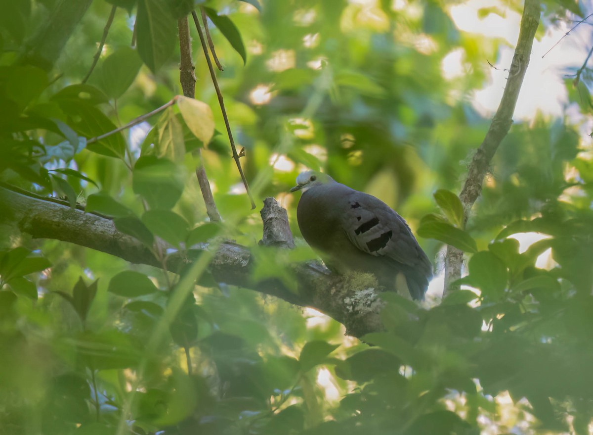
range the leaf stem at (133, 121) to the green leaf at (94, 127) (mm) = 42
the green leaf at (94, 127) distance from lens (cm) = 87.4
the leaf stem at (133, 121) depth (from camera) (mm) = 881
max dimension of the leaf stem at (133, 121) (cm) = 10.8
